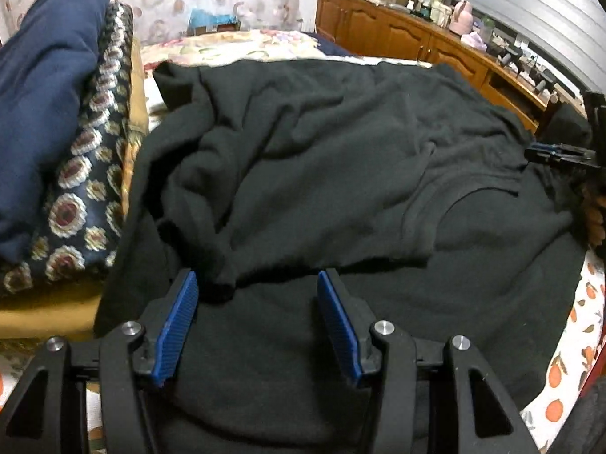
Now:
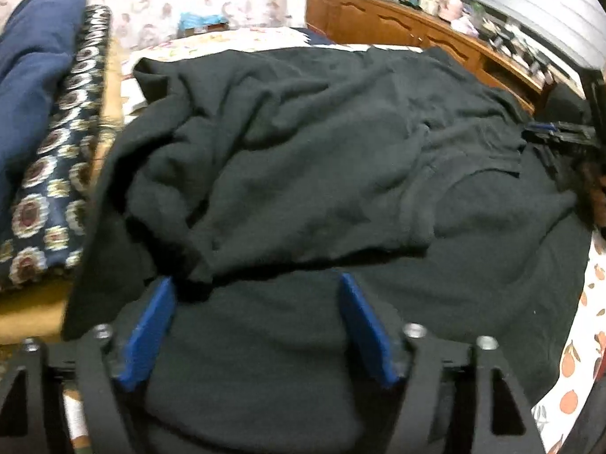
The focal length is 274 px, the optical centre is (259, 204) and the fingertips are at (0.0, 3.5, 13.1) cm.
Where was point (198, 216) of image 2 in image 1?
[223, 223]
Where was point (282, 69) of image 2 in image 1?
[299, 82]
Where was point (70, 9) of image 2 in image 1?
[93, 7]
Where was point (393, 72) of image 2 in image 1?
[402, 89]
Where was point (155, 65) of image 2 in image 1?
[177, 69]
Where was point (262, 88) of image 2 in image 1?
[282, 101]
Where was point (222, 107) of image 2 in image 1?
[244, 118]
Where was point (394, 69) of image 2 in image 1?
[403, 85]
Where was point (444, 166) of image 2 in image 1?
[448, 183]
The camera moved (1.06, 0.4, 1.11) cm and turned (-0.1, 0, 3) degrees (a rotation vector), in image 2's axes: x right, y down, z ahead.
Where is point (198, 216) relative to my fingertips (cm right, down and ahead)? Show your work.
Match in image 1: (223, 223)
Lens distortion: small
Corrected for the turn = (223, 223) rotated by (0.1, 0, -3) degrees = (224, 224)
Disparity in x = 224 - 198 = 26 px
Pixels from centre = 224 - 259 = -35 px
Depth = (focal length · move right - pixels from centre · move ahead) / disparity = (274 · 1.06 - (-35) · 1.11) / 26 = (290.44 - (-38.85)) / 26 = 329.29 / 26 = 12.7 cm
Right of the camera = (x - centre x) · depth / focal length = (198 - 259) · 12.7 / 274 = -2.8 cm
Down from the camera = (y - centre y) · depth / focal length = (216 - 204) · 12.7 / 274 = 0.6 cm
From the fingertips = (right, down, depth) - fingertips = (-2.8, 0.6, 12.7) - (0.0, 3.5, 13.1) = (-2.8, -2.9, -0.4) cm
If I closed now, would that point be between the fingertips? no
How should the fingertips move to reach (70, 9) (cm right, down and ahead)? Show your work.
Match in image 1: (93, 7)
Lens distortion: too large to triangulate
Depth ≈ 15.1 cm
Right of the camera ≈ -16.9 cm
Down from the camera ≈ -17.4 cm
From the fingertips = (right, down, depth) - fingertips = (-16.9, -17.4, 15.1) - (0.0, 3.5, 13.1) = (-16.9, -20.9, 2.0) cm
If I closed now, would that point be between the fingertips? no
